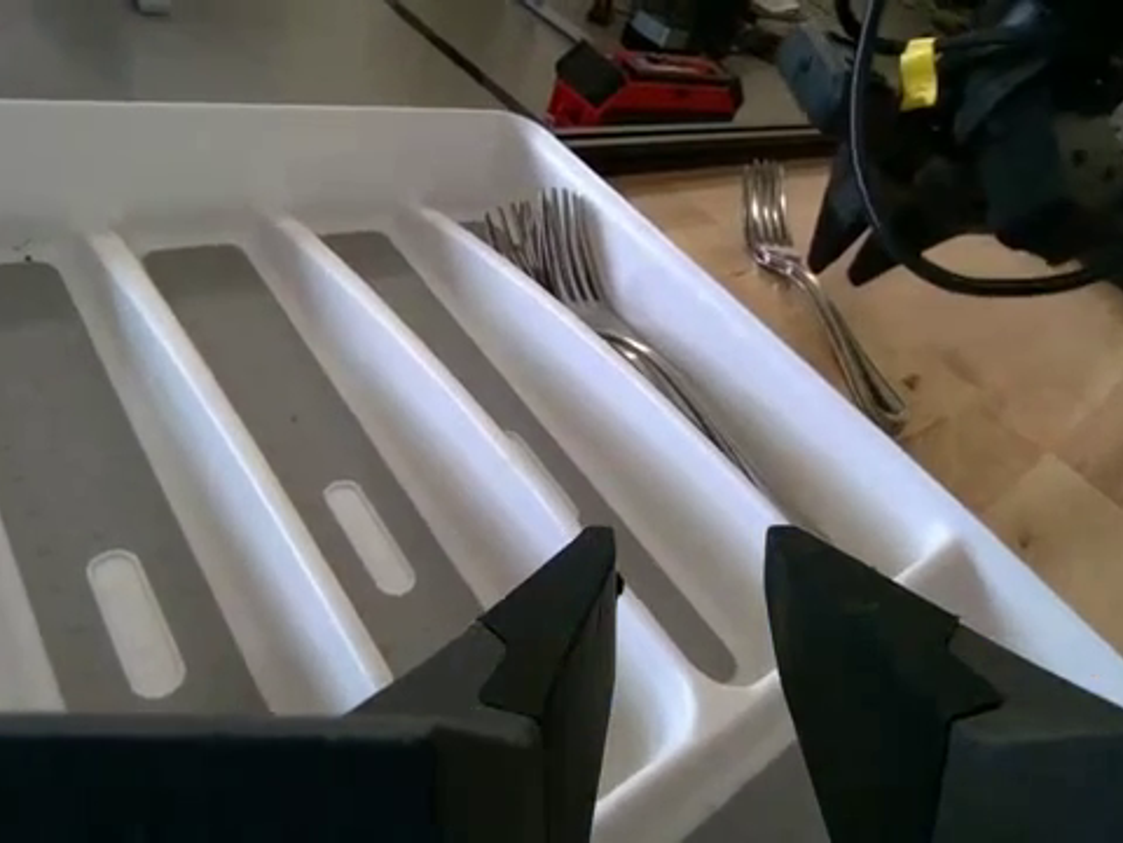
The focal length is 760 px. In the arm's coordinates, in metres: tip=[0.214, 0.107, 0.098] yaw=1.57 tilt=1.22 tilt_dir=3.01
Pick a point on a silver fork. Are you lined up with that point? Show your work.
Silver fork: pixel (766, 223)
Spot straight below the gripper: (512, 841)
Offset right in the picture ≈ 0.120 m
Offset up in the picture ≈ 0.375 m
Picture right, in the arm's axes = (cos(yaw), sin(yaw)) = (cos(1.57), sin(1.57)) = (0.001, 1.000)
Picture up, in the arm's axes = (-sin(yaw), cos(yaw)) = (-1.000, 0.001)
Move = offset right × picture right + offset up × picture up = 0.120 × (0.001, 1.000) + 0.375 × (-1.000, 0.001) = (-0.375, 0.120) m
New position = tip + move = (0.214, 0.107) + (-0.375, 0.120) = (-0.161, 0.227) m
Distance to move = √((-0.375)² + 0.120²) = 0.394 m
Lined up (within 0.02 m)? 0.394 ≥ 0.02, so no
